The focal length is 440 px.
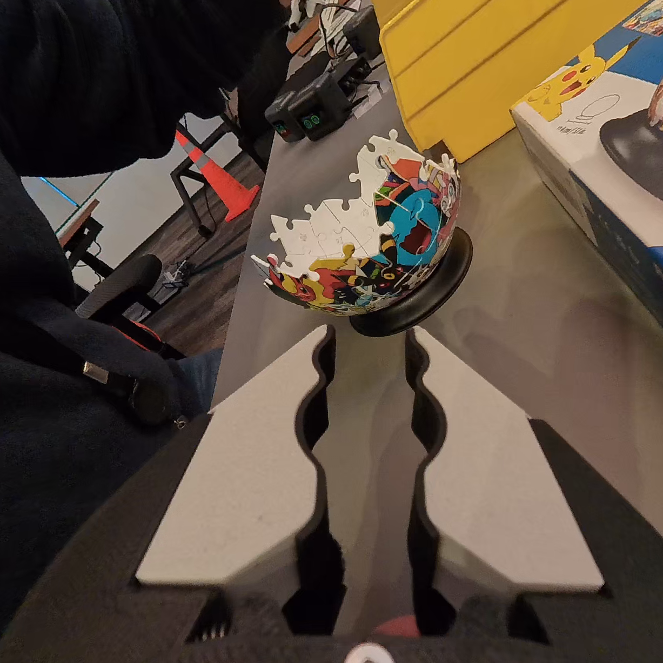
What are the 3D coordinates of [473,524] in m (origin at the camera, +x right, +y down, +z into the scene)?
(0.024, 0.032, 0.067)

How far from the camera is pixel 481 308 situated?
0.723ft

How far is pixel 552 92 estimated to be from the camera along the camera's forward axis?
8.25 inches

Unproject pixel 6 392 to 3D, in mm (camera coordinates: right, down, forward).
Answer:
(-162, 33, 234)

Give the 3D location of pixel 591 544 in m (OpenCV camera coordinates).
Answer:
(0.041, 0.034, 0.062)

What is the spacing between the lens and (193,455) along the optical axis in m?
0.085

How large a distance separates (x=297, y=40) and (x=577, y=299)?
1725 mm

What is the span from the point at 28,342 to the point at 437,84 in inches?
11.65

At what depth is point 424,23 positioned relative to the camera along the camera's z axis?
267 mm

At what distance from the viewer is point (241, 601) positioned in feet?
0.191

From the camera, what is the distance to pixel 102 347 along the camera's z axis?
0.317 meters

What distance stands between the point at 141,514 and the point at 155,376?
286 mm

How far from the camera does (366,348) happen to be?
0.266 metres

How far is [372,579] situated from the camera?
0.164 metres

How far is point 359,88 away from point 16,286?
59.3 centimetres

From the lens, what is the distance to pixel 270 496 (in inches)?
2.94
